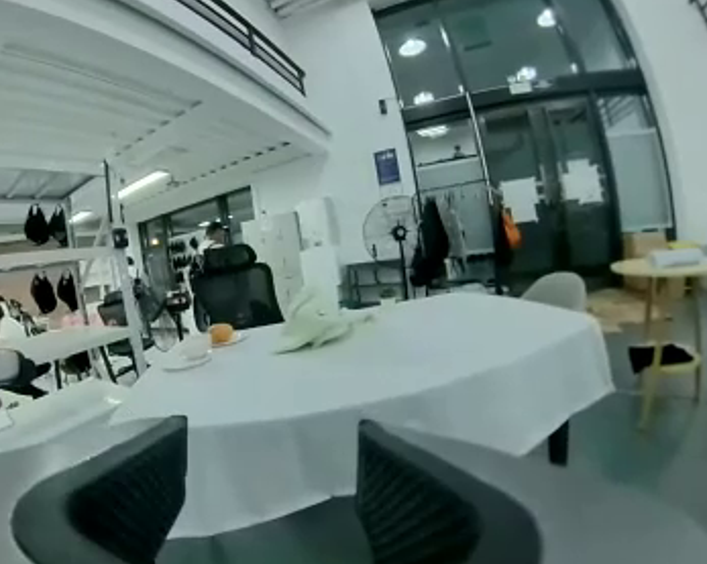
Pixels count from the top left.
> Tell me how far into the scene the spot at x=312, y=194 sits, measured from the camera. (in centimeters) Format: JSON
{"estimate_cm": 422.5}
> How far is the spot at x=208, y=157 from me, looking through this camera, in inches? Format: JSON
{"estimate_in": 155.4}
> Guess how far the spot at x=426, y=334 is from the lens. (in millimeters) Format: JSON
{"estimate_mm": 824}
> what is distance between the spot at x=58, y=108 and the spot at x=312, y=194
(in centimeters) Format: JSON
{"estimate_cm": 322.5}
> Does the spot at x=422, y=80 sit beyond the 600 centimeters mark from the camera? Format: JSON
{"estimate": false}
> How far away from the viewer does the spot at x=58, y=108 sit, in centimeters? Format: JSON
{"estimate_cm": 160.4}
